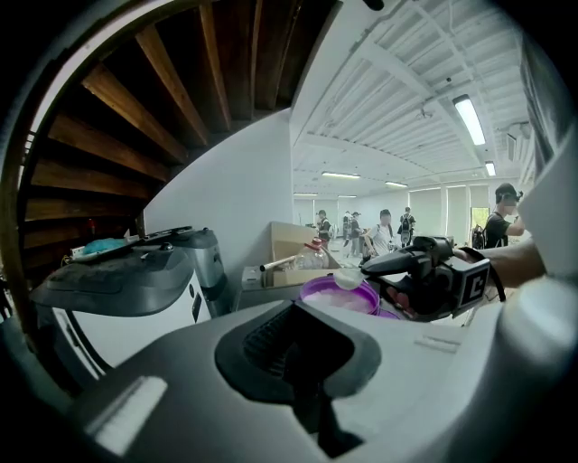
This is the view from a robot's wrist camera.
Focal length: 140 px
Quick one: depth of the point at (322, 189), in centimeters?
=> The point at (322, 189) sits about 512.6 centimeters away.
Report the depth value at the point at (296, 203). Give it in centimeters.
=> Roughly 557.4 centimeters.
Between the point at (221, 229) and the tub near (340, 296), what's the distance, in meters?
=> Around 1.338 meters, point to point.
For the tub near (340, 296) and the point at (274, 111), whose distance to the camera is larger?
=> Looks like the point at (274, 111).
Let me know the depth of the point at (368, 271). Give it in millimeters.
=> Its depth is about 184 millimeters.
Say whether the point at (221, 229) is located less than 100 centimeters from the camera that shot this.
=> no
